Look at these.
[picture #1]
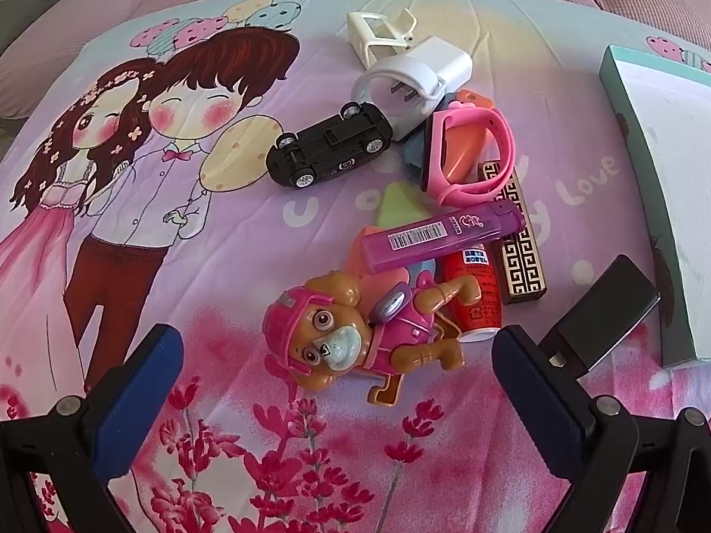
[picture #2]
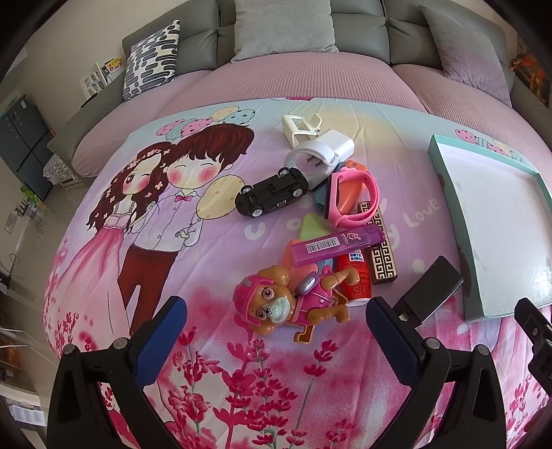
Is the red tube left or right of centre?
right

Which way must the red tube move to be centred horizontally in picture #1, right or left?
left

